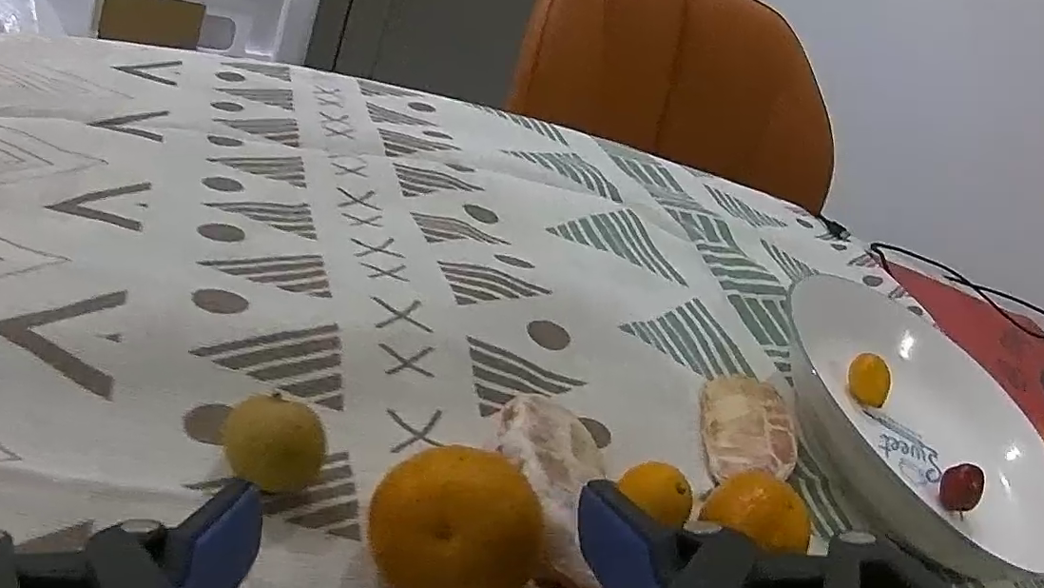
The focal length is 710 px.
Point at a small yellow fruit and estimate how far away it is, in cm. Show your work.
Pixel: (275, 439)
Opposite edges: (224, 426), (323, 460)
Apparent span = sqrt((323 - 224)^2 + (460 - 426)^2) = 105 px
Real span: about 2.7 cm
Distance = focal length * real span / apparent span = 710 * 2.7 / 105 = 18.3 cm
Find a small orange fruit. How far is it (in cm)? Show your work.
Pixel: (454, 520)
Opposite edges: (367, 522), (542, 534)
Apparent span = sqrt((542 - 367)^2 + (534 - 522)^2) = 175 px
Real span: about 4.2 cm
Distance = focal length * real span / apparent span = 710 * 4.2 / 175 = 17.0 cm
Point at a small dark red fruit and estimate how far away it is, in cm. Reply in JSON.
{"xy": [961, 486], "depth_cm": 25.3}
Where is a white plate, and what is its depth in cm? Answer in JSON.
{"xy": [945, 413], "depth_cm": 32.4}
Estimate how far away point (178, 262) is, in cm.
24.1
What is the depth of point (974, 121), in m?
0.823
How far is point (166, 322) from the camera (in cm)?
21.5
